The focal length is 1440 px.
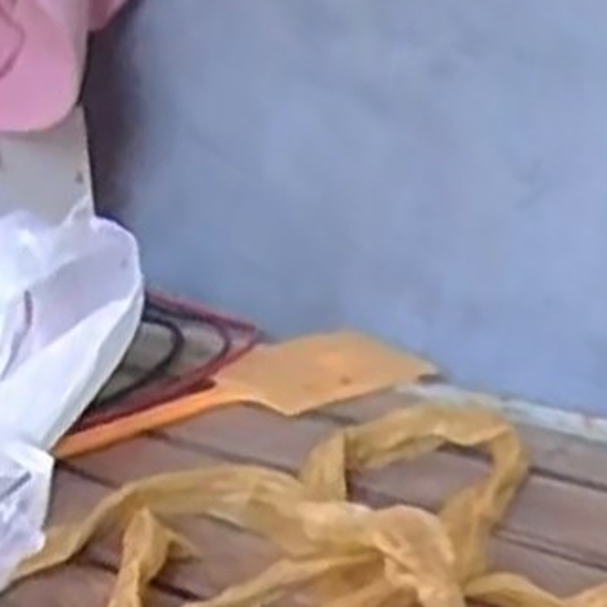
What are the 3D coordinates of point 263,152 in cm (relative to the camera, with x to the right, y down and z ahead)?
(-3.2, -11.8, 115.0)

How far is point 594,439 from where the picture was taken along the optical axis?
925 mm

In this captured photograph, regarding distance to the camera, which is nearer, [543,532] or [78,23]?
[543,532]

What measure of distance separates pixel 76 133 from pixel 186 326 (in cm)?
17.6

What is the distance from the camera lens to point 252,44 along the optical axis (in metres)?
1.14

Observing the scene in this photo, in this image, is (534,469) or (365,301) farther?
(365,301)

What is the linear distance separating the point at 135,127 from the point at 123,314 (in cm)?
46.5

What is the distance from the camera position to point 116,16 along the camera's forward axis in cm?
116.2

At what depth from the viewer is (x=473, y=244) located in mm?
1029

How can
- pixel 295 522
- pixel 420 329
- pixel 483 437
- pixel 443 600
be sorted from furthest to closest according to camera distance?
pixel 420 329 > pixel 483 437 > pixel 295 522 > pixel 443 600

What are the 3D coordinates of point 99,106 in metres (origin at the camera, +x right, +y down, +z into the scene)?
(-0.172, -0.165, 1.223)

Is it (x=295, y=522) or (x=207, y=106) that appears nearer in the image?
(x=295, y=522)

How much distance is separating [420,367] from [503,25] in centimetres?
24.1

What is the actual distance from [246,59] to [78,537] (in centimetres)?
47.2

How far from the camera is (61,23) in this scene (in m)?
1.10

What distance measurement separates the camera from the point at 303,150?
3.718ft

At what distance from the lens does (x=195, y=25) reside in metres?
1.17

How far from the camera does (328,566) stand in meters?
0.74

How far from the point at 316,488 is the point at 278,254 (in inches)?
15.99

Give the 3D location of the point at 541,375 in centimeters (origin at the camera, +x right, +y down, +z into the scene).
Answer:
(17.0, 5.2, 103.8)

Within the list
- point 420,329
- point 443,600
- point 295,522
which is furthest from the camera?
point 420,329

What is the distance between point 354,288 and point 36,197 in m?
0.26

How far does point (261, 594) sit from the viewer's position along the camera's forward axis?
73.2cm
